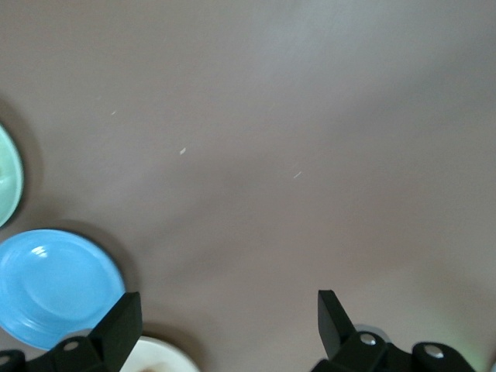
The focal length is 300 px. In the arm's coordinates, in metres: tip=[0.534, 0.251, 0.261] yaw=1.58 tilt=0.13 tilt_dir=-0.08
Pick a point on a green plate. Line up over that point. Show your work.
Green plate: at (7, 174)
Spot straight below the gripper: (242, 183)
Error right in the picture ≈ -0.315 m
Error up in the picture ≈ 0.020 m
Picture right, in the arm's axes = (cos(yaw), sin(yaw)) = (cos(1.58), sin(1.58)) = (-0.009, 1.000)
Picture up, in the arm's axes = (-sin(yaw), cos(yaw)) = (-1.000, -0.009)
Move = error right * picture right + error up * picture up = -0.315 * (-0.009, 1.000) + 0.020 * (-1.000, -0.009) = (-0.017, -0.315) m
Target = tip + move = (0.534, 0.251) + (-0.017, -0.315) = (0.517, -0.064) m
Length of the move = sqrt((-0.017)^2 + (-0.315)^2) = 0.315 m
Lined up to begin with (within 0.02 m)? 0.315 >= 0.02, so no
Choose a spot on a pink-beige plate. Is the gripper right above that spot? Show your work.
Pink-beige plate: at (158, 358)
Spot straight below the gripper: (242, 183)
Error right in the picture ≈ -0.139 m
Error up in the picture ≈ -0.283 m
Picture right, in the arm's axes = (cos(yaw), sin(yaw)) = (cos(1.58), sin(1.58)) = (-0.009, 1.000)
Picture up, in the arm's axes = (-sin(yaw), cos(yaw)) = (-1.000, -0.009)
Move = error right * picture right + error up * picture up = -0.139 * (-0.009, 1.000) + (-0.283) * (-1.000, -0.009) = (0.284, -0.136) m
Target = tip + move = (0.534, 0.251) + (0.284, -0.136) = (0.818, 0.115) m
Length of the move = sqrt(0.284^2 + (-0.136)^2) = 0.315 m
Lined up (within 0.02 m)? 0.315 >= 0.02, so no
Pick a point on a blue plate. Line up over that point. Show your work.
Blue plate: at (54, 283)
Spot straight below the gripper: (242, 183)
Error right in the picture ≈ -0.281 m
Error up in the picture ≈ -0.146 m
Picture right, in the arm's axes = (cos(yaw), sin(yaw)) = (cos(1.58), sin(1.58)) = (-0.009, 1.000)
Picture up, in the arm's axes = (-sin(yaw), cos(yaw)) = (-1.000, -0.009)
Move = error right * picture right + error up * picture up = -0.281 * (-0.009, 1.000) + (-0.146) * (-1.000, -0.009) = (0.149, -0.280) m
Target = tip + move = (0.534, 0.251) + (0.149, -0.280) = (0.683, -0.029) m
Length of the move = sqrt(0.149^2 + (-0.280)^2) = 0.317 m
Lined up to begin with (within 0.02 m)? 0.317 >= 0.02, so no
